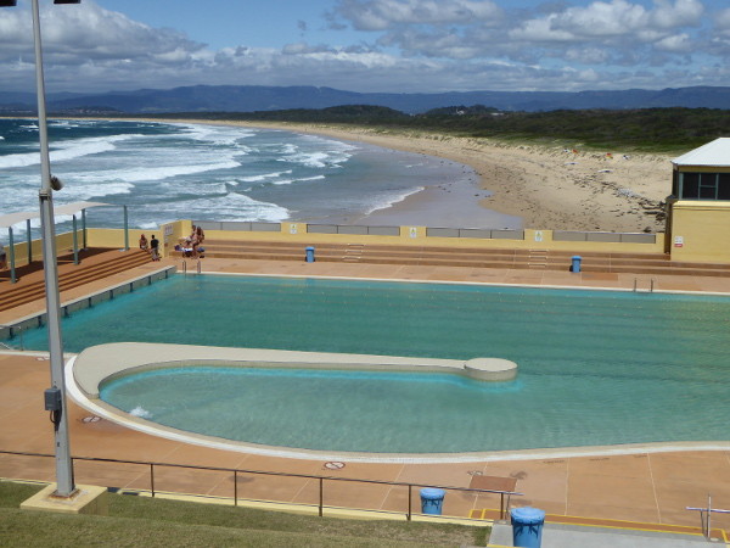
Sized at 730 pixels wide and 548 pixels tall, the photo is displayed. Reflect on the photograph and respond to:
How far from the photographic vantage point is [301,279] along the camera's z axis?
34.2m

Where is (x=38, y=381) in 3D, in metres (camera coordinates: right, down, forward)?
(-7.75, 2.55, 20.80)

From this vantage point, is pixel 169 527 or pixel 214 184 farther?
pixel 214 184

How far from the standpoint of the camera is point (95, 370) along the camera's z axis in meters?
21.6

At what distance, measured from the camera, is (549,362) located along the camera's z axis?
23828 mm

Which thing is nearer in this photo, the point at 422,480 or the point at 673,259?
the point at 422,480

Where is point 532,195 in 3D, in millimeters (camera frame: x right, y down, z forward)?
(12232, -5738, 64125)

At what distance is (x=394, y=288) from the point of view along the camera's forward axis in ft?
108

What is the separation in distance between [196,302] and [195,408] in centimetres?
1127

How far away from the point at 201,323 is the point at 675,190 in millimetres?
19238

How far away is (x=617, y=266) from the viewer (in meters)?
34.8

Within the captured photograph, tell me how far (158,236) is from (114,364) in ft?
51.8

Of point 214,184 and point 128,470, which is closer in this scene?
point 128,470

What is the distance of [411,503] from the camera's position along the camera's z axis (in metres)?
14.5

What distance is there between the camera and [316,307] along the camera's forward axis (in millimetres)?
30031

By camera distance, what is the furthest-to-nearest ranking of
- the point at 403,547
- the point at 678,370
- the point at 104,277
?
the point at 104,277 > the point at 678,370 > the point at 403,547

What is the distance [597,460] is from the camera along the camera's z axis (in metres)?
16.4

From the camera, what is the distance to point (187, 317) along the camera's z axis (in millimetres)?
28609

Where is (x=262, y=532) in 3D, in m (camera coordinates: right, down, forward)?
(-1.19, 2.98, 10.12)

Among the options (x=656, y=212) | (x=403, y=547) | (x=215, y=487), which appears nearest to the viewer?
(x=403, y=547)

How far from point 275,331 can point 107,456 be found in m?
10.6

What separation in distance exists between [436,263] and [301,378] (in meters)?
14.8

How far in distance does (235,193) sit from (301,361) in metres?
48.7
